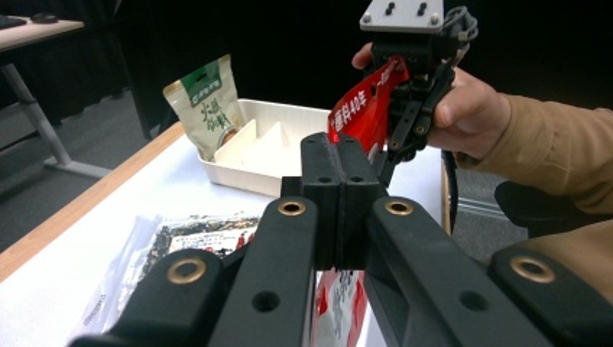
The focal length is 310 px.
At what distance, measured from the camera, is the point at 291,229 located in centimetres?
7.0

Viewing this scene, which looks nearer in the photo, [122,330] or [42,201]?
[122,330]

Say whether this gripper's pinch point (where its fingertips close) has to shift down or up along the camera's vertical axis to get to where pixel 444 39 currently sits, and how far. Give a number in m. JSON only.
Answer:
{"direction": "up", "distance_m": 0.094}

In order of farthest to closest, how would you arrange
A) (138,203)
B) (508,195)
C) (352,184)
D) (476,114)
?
1. (138,203)
2. (508,195)
3. (476,114)
4. (352,184)

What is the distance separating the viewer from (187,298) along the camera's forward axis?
53mm

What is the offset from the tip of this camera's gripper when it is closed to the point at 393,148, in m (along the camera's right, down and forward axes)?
(0.059, -0.014, 0.121)

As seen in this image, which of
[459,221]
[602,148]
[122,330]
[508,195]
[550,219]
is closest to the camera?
[122,330]

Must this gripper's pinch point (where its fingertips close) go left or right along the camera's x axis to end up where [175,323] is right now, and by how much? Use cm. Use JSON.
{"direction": "left", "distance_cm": 2.5}

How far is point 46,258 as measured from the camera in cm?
40.6

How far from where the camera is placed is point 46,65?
1985mm

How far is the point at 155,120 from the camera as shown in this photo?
1545mm

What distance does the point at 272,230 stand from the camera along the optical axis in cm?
7.0

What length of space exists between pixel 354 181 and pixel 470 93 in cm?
21.8

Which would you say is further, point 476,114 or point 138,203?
point 138,203

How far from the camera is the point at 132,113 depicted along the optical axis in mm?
2256

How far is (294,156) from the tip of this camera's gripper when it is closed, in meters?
0.465

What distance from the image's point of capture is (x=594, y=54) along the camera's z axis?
0.817m

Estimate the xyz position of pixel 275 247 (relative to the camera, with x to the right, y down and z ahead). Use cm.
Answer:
(-0.6, 1.5, 6.4)

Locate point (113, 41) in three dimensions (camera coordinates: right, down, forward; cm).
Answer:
(-144.7, -99.6, 233.2)

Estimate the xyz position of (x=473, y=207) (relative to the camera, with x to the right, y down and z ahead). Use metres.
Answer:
(0.741, 0.149, 1.387)

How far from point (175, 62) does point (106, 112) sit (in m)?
1.261

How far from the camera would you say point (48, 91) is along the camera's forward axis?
2032 millimetres

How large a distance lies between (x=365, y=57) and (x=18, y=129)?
1869 millimetres

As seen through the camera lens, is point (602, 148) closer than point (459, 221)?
Yes

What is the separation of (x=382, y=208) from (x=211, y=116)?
46.7cm

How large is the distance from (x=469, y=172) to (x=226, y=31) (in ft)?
4.252

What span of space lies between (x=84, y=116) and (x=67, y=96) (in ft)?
0.531
